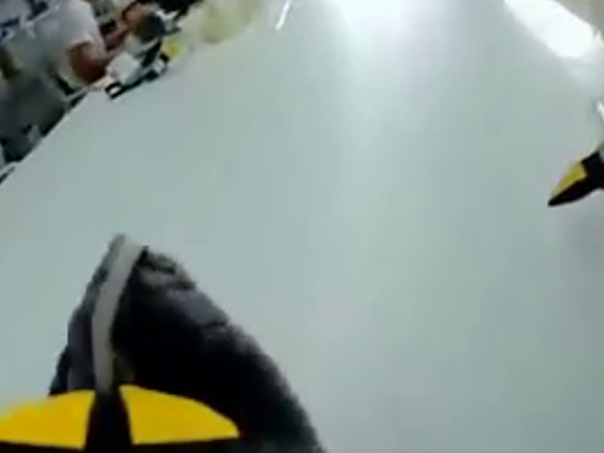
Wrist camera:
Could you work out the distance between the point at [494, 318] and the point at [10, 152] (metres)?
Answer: 2.490 metres
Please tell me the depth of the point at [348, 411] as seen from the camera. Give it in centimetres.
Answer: I'd say 38.1 centimetres.
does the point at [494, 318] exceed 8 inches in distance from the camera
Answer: Yes
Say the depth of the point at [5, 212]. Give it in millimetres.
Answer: Looks like 825 millimetres.
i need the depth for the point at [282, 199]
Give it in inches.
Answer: I'd say 24.6 inches.
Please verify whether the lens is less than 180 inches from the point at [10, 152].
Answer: Yes
